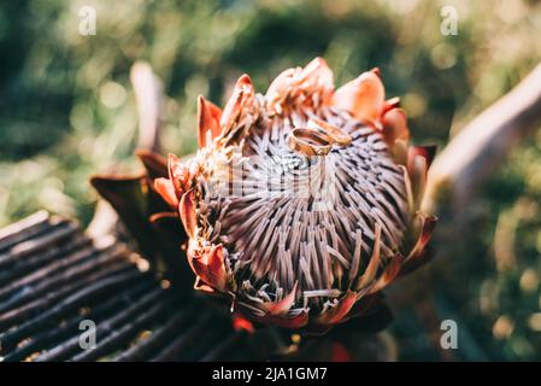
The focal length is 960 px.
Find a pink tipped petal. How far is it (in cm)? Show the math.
Pixel: (284, 320)
Edge pixels: (251, 317), (307, 321)
Apparent span = √((307 − 251)² + (321 − 317)²) = 56 px
Real span ≈ 2.8 cm
Depth = focal length × real span / apparent span = 960 × 2.8 / 56 = 48.0 cm
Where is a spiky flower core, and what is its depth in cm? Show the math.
Pixel: (300, 197)
Edge pixels: (216, 291), (389, 100)
Apparent span = √((389 − 216)² + (291 − 100)²) = 258 px
Real span ≈ 12.7 cm
Depth = focal length × real span / apparent span = 960 × 12.7 / 258 = 47.3 cm
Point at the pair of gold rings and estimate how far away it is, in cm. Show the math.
Pixel: (317, 138)
Edge pixels: (289, 140), (348, 135)
Apparent span = √((348 − 289)² + (140 − 135)²) = 59 px
Real span ≈ 2.8 cm
Depth = focal length × real span / apparent span = 960 × 2.8 / 59 = 45.6 cm
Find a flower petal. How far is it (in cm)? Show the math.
Pixel: (372, 262)
Edge pixels: (362, 288), (378, 223)
Apparent span = √((378 − 362)² + (288 − 223)²) = 67 px
Real span ≈ 3.3 cm
Depth = focal length × real span / apparent span = 960 × 3.3 / 67 = 47.3 cm
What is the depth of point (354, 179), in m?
0.483
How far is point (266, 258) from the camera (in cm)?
47.0
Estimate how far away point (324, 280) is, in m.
0.470
